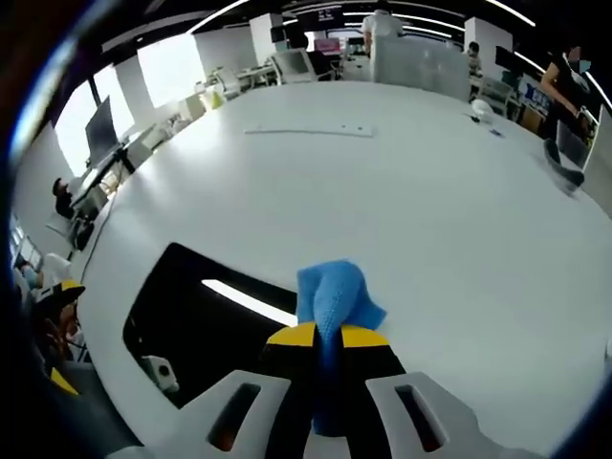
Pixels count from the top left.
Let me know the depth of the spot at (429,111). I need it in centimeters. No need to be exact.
44
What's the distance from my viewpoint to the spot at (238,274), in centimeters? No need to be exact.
18
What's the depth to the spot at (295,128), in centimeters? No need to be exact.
38
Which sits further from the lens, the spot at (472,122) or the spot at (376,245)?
spot at (472,122)
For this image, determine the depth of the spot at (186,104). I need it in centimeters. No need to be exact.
299
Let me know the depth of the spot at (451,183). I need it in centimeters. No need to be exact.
24
